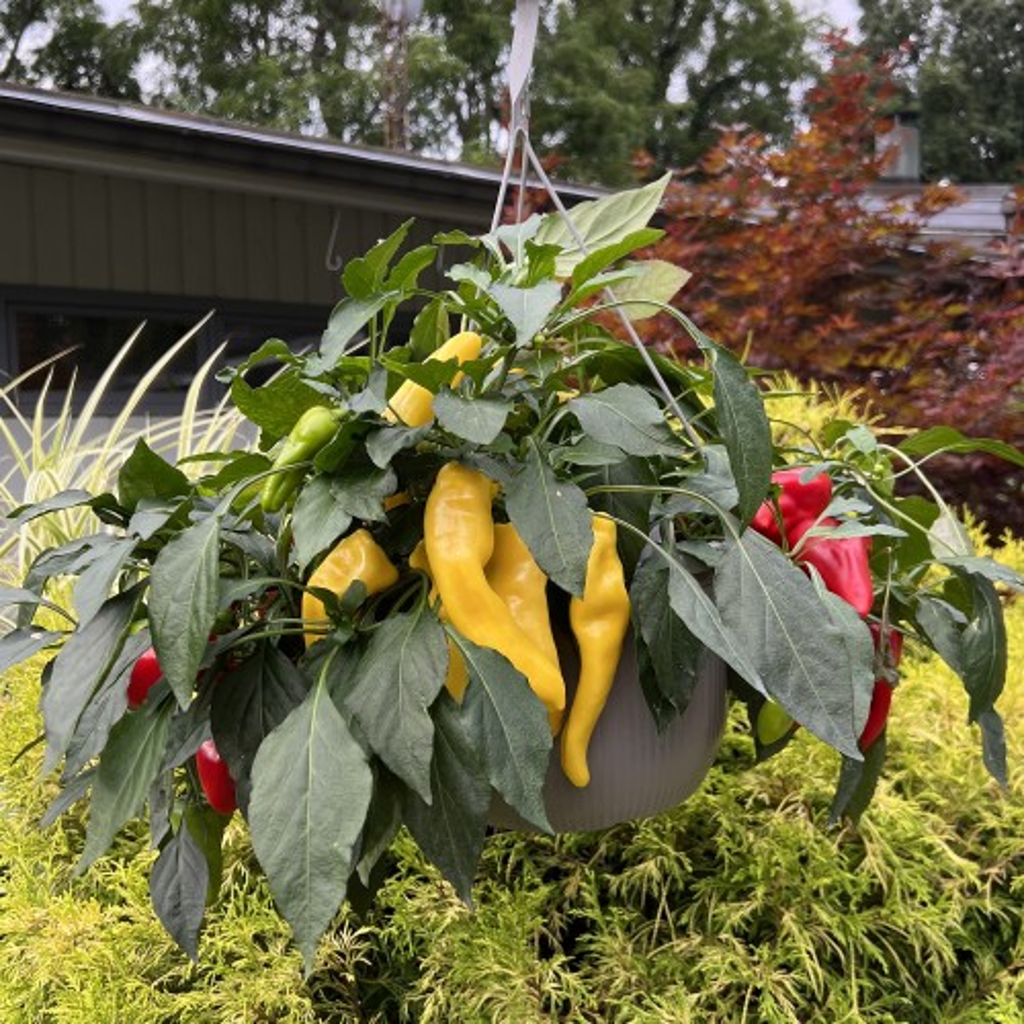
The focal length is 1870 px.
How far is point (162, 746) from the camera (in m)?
0.887
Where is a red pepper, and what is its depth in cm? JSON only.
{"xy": [881, 687], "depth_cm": 97.8}
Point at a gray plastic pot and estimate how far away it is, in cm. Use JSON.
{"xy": [631, 752], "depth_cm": 91.4}
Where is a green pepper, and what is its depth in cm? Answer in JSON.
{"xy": [297, 455], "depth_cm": 88.6}
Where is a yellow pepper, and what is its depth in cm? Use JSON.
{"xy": [594, 646], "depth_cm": 87.9}
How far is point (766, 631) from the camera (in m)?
0.847
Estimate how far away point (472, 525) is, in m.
0.867
